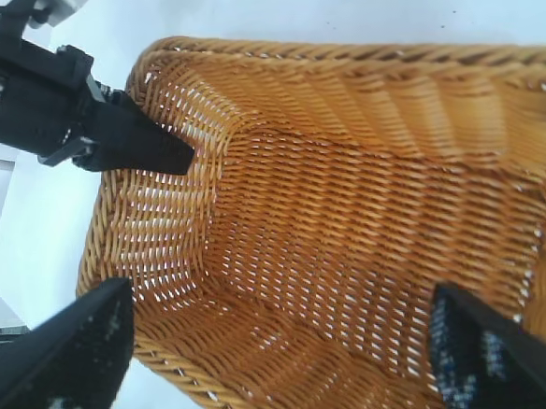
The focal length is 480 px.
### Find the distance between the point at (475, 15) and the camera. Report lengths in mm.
305

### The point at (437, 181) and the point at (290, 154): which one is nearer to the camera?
point at (437, 181)

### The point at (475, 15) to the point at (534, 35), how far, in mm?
40

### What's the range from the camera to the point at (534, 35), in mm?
282

